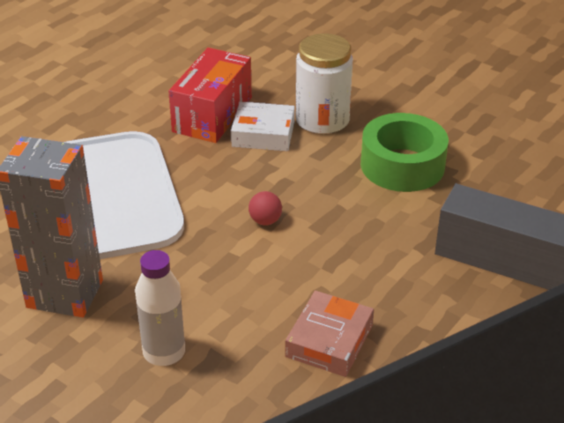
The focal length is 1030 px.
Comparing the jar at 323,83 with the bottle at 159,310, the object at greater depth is the jar.
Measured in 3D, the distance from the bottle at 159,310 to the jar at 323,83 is 0.47 metres.
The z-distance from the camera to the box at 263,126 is 1.43 metres.
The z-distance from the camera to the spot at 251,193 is 1.36 metres.
